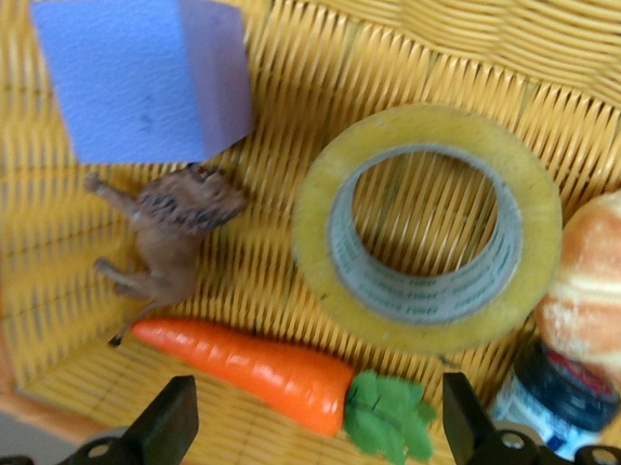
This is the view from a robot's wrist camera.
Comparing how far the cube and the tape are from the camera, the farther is the tape.
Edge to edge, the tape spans 11.0cm.
